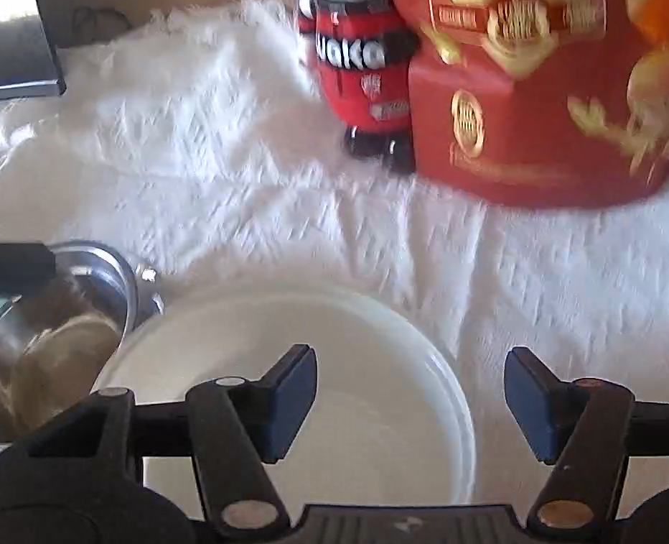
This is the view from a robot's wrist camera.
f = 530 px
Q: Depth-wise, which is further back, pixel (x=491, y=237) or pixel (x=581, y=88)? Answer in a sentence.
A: The farther one is pixel (x=491, y=237).
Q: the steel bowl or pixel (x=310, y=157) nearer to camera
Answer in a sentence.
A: The nearer one is the steel bowl.
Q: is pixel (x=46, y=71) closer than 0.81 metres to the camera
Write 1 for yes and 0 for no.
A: 1
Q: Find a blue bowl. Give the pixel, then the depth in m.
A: I can't tell, because I don't see any blue bowl.
